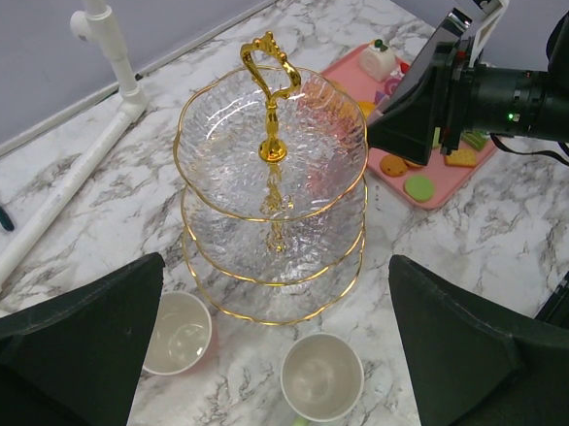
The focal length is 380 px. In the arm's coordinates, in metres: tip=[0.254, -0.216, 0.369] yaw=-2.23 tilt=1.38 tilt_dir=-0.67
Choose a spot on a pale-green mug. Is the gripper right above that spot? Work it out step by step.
Pale-green mug: at (322, 380)
Where the gripper would land: (274, 374)
Offset right in the image ≈ 0.057 m
Offset up in the image ≈ -0.009 m
Image right, in the arm's axes = (cos(yaw), sin(yaw)) = (cos(-2.23), sin(-2.23)) = (-0.612, -0.790)
Image up, in the arm's axes = (-sin(yaw), cos(yaw)) = (0.790, -0.612)
Move = offset right · image right + offset up · image up = 0.057 · (-0.612, -0.790) + (-0.009) · (0.790, -0.612) = (-0.042, -0.040) m
New position = tip + move = (0.254, -0.216) + (-0.042, -0.040) = (0.212, -0.256) m
Distance to move = √((-0.042)² + (-0.040)²) = 0.058 m
Lined up (within 0.02 m)? 0.058 ≥ 0.02, so no
